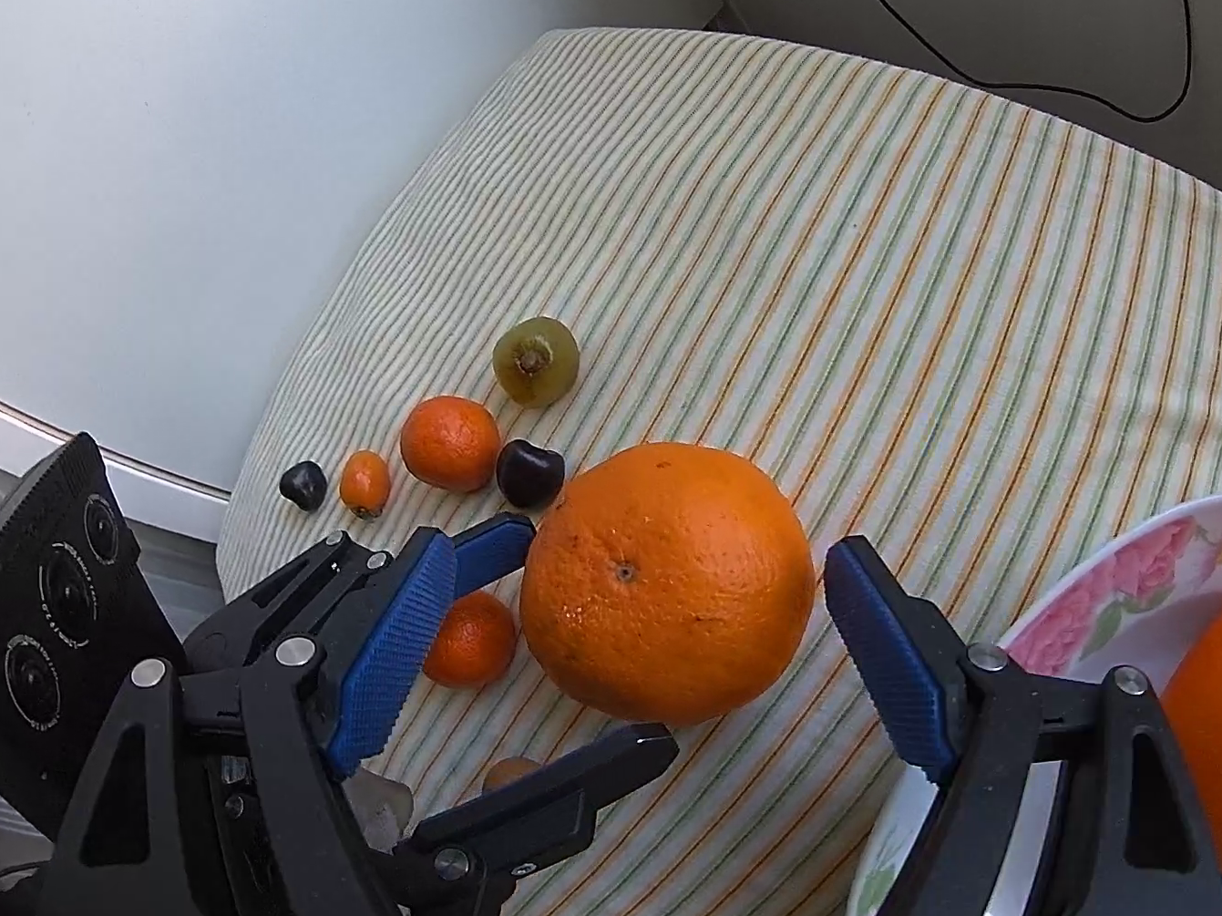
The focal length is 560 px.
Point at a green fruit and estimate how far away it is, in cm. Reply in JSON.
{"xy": [535, 360], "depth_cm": 19.3}
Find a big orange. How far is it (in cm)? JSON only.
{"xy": [672, 578], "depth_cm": 11.1}
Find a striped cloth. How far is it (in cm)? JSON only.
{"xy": [980, 331], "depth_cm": 14.8}
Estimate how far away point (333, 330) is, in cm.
31.8
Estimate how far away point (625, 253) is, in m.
0.225
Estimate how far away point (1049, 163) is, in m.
0.150
